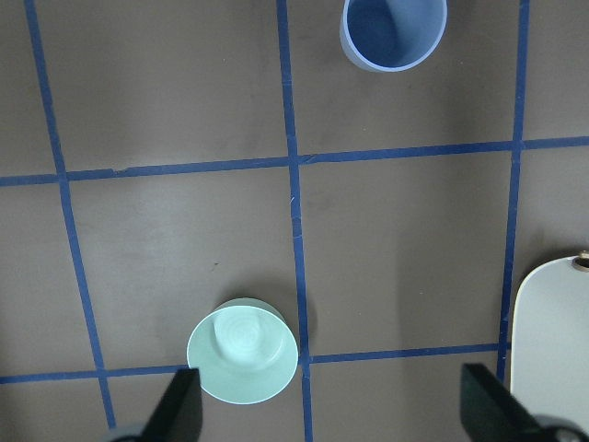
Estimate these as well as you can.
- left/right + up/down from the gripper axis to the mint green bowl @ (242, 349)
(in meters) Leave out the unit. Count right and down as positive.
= [-0.076, 0.130]
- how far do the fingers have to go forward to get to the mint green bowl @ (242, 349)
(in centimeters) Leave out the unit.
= 32.9
